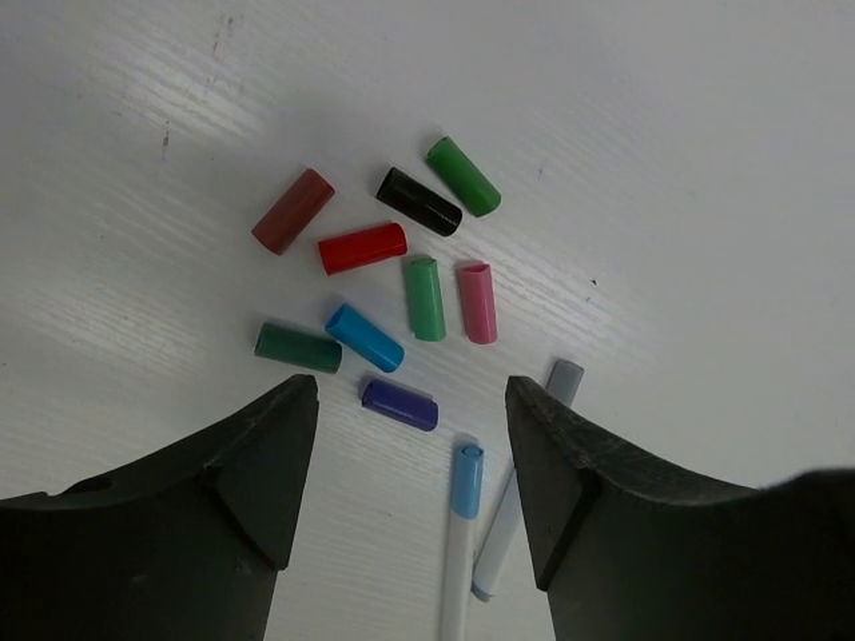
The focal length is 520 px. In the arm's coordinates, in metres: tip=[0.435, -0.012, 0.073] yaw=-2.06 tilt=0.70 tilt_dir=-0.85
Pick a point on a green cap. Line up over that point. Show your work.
Green cap: pixel (420, 273)
Spot straight below the gripper: (378, 341)
Offset right in the image ≈ 0.016 m
Offset up in the image ≈ 0.025 m
Image right, in the arm's axes = (cos(yaw), sin(yaw)) = (cos(-2.06), sin(-2.06)) = (-0.470, -0.883)
Image up, in the arm's axes = (-sin(yaw), cos(yaw)) = (0.883, -0.470)
Move = offset right × image right + offset up × image up = 0.016 × (-0.470, -0.883) + 0.025 × (0.883, -0.470) = (0.015, -0.026) m
Target = tip + move = (0.435, -0.012) + (0.015, -0.026) = (0.450, -0.038) m
Distance to move = √(0.015² + (-0.026)²) = 0.030 m
Lined up already (within 0.02 m)? 0.030 ≥ 0.02, so no
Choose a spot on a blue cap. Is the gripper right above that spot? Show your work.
Blue cap: pixel (468, 473)
Spot straight below the gripper: (378, 341)
Offset right in the image ≈ 0.039 m
Offset up in the image ≈ -0.064 m
Image right, in the arm's axes = (cos(yaw), sin(yaw)) = (cos(-2.06), sin(-2.06)) = (-0.470, -0.883)
Image up, in the arm's axes = (-sin(yaw), cos(yaw)) = (0.883, -0.470)
Move = offset right × image right + offset up × image up = 0.039 × (-0.470, -0.883) + (-0.064) × (0.883, -0.470) = (-0.075, -0.004) m
Target = tip + move = (0.435, -0.012) + (-0.075, -0.004) = (0.360, -0.016) m
Distance to move = √((-0.075)² + (-0.004)²) = 0.075 m
Lined up (within 0.02 m)? 0.075 ≥ 0.02, so no
